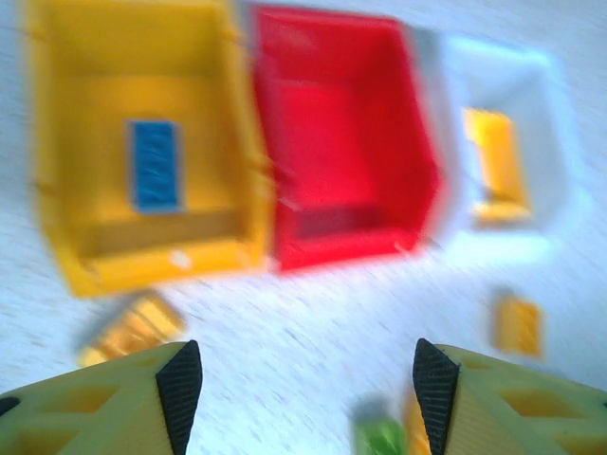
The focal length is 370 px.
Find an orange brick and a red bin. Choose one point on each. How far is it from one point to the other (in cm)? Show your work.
Orange brick: at (495, 161), depth ~ 36.2 cm
Red bin: at (341, 142), depth ~ 32.8 cm
Difference across the image ~ 15.6 cm
Depth difference = 36.2 - 32.8 = 3.4 cm
Distance = sqrt(difference across the image**2 + depth difference**2) = sqrt(15.6**2 + 3.4**2) = 16.0 cm
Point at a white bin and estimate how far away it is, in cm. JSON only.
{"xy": [545, 142], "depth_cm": 32.7}
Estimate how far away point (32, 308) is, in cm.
23.7
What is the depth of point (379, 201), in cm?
32.0
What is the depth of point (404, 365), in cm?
30.4
